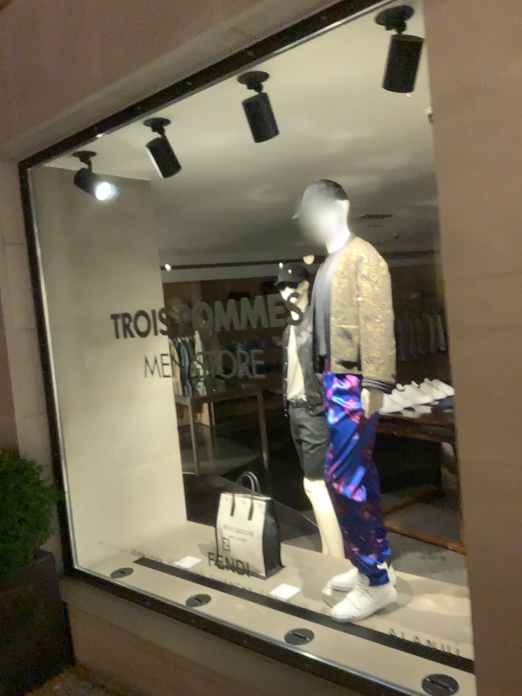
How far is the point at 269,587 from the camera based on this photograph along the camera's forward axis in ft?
9.39

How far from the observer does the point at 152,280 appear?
3871 millimetres

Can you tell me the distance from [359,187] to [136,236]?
75.3 inches

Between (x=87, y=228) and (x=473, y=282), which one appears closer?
(x=473, y=282)

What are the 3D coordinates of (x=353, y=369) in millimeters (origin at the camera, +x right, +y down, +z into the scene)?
(407, 128, 2535)

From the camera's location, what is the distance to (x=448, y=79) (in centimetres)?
143

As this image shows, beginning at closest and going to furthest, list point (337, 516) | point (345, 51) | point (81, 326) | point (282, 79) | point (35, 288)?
point (345, 51) < point (282, 79) < point (337, 516) < point (35, 288) < point (81, 326)

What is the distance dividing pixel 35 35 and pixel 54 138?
1.43 ft

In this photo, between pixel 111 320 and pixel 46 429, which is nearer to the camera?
pixel 46 429

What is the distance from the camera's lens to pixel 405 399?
4258 mm

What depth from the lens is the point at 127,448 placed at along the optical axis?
3.61 metres

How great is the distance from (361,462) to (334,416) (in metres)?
0.24

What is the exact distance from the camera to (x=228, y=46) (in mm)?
2018

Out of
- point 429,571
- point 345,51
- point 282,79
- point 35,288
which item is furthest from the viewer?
point 35,288

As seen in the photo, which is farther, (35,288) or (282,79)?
(35,288)

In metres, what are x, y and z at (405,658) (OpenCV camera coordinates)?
(0.53, 1.16, 2.13)

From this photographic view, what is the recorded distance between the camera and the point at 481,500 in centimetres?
148

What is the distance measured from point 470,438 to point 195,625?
1.66m

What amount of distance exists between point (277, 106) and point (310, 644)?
230 centimetres

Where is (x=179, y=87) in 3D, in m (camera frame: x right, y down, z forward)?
(-0.31, -0.99, 2.28)

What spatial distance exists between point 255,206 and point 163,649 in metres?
3.45

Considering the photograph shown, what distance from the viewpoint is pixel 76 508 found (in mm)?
3354

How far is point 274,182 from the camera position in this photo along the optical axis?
4188 millimetres
